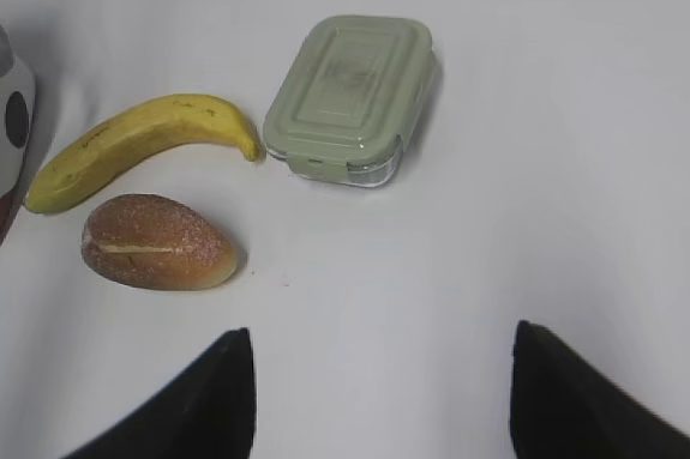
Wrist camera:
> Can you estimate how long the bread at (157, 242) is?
That's around 10.4 cm.
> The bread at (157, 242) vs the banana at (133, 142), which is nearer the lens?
The closer one is the bread.
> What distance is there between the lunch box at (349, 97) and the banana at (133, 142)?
I get 18.9 cm.
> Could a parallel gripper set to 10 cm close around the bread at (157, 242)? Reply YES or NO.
YES
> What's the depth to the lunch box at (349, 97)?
Around 41.2 cm.
